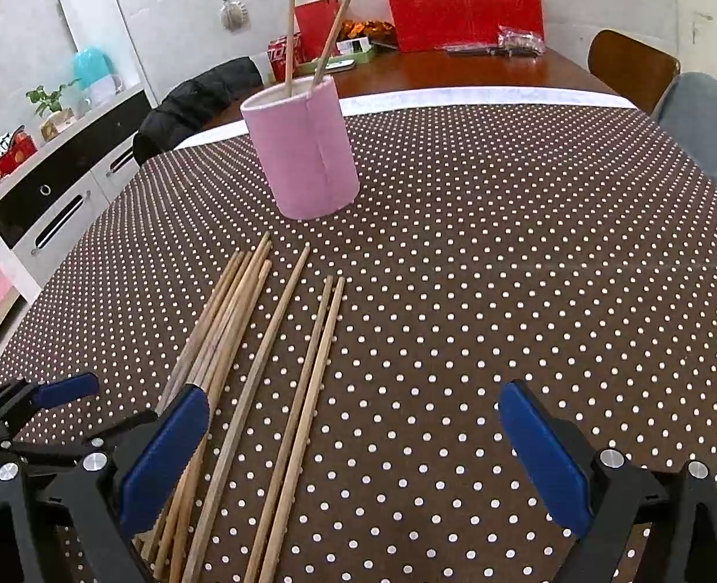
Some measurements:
Q1. Find a wooden table. Give the pixel, then the depth in cm. If something is missing from the image, reply "n/a".
A1. [468, 76], 54.5 centimetres

Q2. More than 46 centimetres between the camera and the spot at pixel [377, 188]?
A2. No.

Q3. What is the true 3D distance from the spot at pixel [483, 376] to the red bag near [460, 11] in cm? If something is missing from the image, reply "n/a".
A3. 93.2

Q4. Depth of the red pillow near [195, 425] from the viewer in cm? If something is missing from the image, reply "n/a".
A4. n/a

